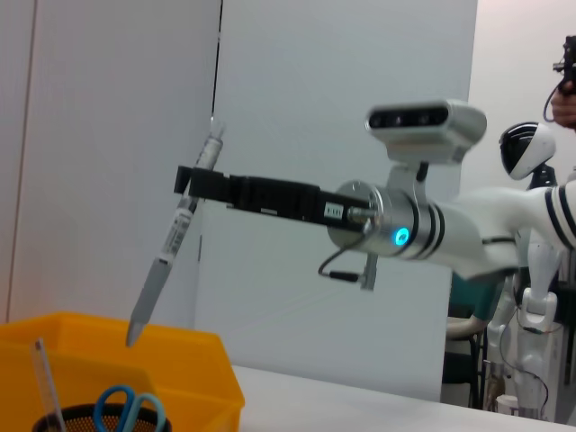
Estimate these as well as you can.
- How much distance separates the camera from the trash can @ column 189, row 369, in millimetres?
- 538 millimeters.
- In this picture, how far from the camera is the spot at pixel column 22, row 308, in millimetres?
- 538 millimeters.
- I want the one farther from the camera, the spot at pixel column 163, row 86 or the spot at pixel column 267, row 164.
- The spot at pixel column 267, row 164.
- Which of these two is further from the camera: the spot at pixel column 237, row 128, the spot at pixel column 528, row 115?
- The spot at pixel column 528, row 115.
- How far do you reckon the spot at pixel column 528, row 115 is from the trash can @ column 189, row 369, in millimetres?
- 2684 millimeters.
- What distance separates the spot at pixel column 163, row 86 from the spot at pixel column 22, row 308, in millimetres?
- 356 millimeters.
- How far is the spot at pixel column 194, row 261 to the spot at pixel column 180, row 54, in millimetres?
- 329 millimeters.
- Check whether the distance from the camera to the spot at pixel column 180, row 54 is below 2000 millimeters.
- Yep.
